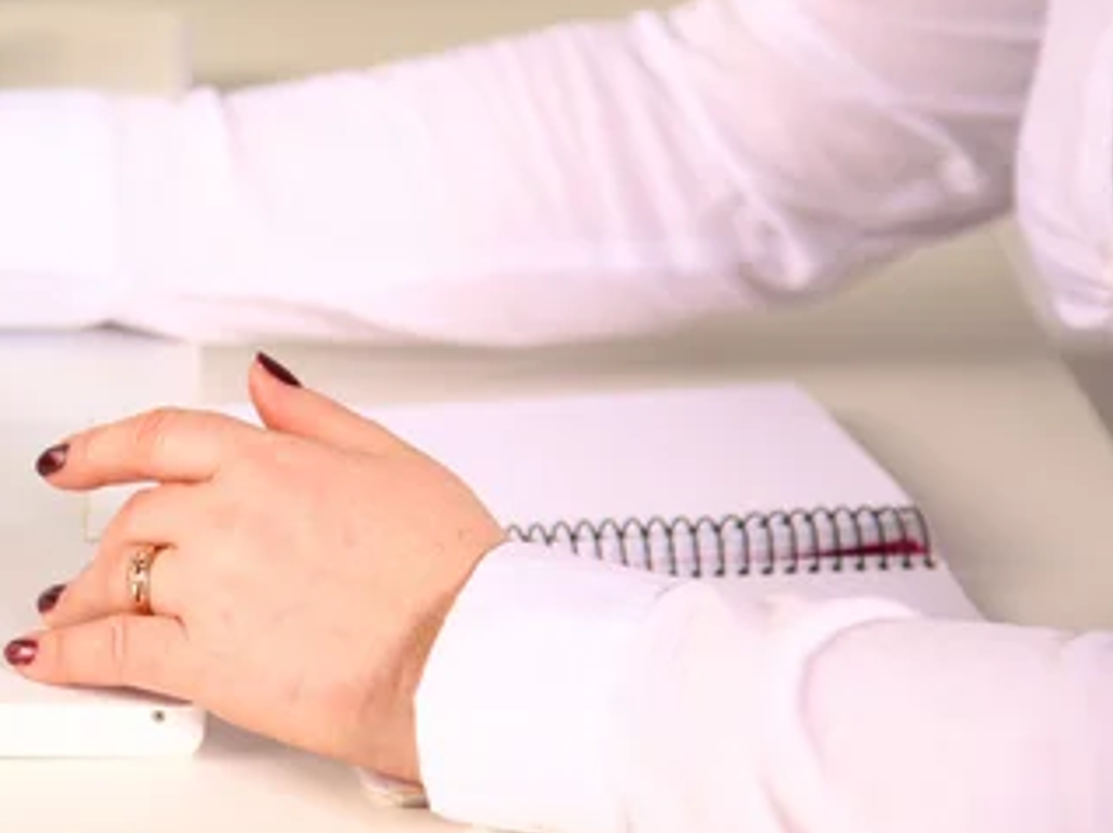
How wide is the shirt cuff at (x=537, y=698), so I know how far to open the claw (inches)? roughly 2.8 inches
